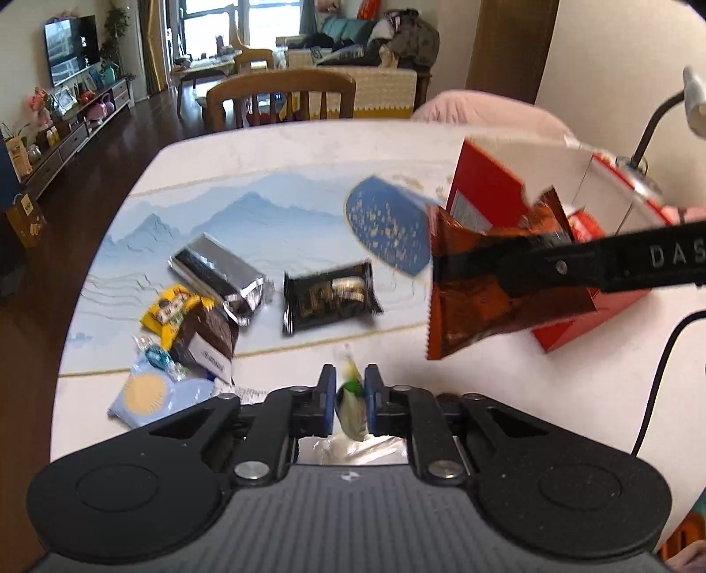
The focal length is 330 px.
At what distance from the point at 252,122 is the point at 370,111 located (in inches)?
42.23

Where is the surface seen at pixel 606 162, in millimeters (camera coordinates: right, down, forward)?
(391, -201, 359)

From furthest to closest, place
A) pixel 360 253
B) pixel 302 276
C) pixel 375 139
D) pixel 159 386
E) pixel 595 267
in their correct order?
pixel 375 139 → pixel 360 253 → pixel 302 276 → pixel 159 386 → pixel 595 267

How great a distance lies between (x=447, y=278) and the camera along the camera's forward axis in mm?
176

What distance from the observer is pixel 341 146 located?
50.4cm

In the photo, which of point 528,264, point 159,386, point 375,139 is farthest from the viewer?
point 375,139

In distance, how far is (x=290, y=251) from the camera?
1.089ft

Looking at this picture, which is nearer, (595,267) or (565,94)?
(595,267)

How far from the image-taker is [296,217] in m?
0.371

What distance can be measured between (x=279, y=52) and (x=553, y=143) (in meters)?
4.040

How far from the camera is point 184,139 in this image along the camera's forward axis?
2.260m

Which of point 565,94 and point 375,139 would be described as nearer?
point 375,139

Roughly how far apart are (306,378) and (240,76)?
93.3 centimetres

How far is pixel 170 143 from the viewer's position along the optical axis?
7.201 feet

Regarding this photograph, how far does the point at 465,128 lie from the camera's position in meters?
0.627

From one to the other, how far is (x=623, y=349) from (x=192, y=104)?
12.997 ft

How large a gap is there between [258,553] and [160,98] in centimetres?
472.5

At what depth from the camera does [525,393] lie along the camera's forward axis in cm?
24.1

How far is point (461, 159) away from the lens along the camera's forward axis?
32.1cm

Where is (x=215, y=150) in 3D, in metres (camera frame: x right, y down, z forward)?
(-0.223, -0.242, 0.485)

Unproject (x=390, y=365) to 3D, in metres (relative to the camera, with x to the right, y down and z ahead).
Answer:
(0.032, 0.056, 0.255)

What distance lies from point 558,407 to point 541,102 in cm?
135.9

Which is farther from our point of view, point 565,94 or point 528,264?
point 565,94
